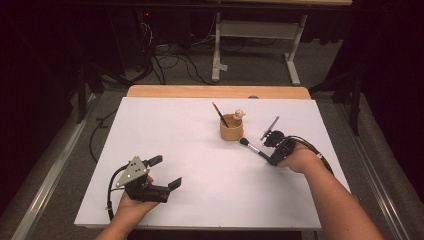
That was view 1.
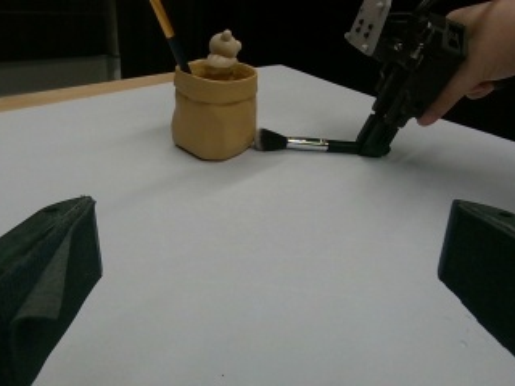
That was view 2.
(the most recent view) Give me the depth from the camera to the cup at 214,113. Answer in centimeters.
about 30 centimetres
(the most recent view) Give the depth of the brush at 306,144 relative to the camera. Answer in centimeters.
about 38 centimetres
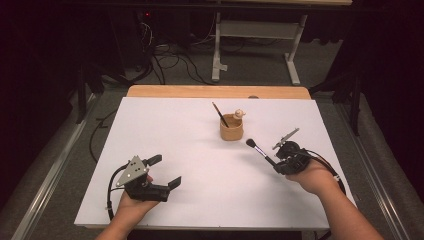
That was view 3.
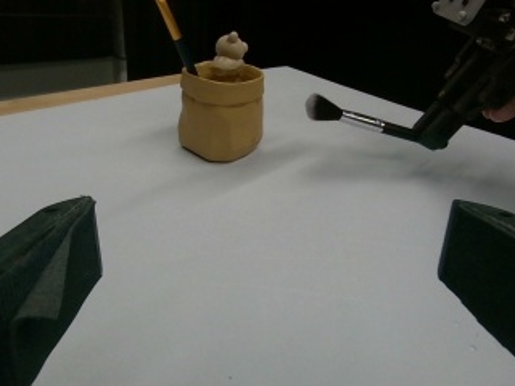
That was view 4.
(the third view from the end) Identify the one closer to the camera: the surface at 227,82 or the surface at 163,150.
the surface at 227,82
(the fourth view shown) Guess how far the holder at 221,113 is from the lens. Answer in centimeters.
about 30 centimetres
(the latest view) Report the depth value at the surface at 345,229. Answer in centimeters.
about 28 centimetres
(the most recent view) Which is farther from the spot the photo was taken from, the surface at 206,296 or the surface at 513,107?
the surface at 513,107
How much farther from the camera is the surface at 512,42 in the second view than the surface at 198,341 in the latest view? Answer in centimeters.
12 centimetres
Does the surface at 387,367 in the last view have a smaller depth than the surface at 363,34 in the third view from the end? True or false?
true
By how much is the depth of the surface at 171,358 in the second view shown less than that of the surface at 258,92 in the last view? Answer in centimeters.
15 centimetres
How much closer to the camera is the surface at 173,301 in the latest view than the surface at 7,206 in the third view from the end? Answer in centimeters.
4 centimetres
